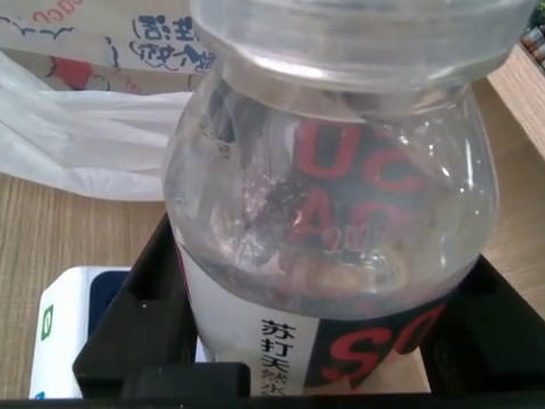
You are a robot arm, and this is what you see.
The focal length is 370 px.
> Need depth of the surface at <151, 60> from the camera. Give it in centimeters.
34.7 cm.
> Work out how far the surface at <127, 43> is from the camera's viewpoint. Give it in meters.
0.326 m.
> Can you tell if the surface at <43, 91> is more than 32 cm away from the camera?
Nope.
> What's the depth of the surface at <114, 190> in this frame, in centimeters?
26.1 cm.
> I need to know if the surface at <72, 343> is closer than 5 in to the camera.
Nope.
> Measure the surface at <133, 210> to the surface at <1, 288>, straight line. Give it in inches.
4.1 in.
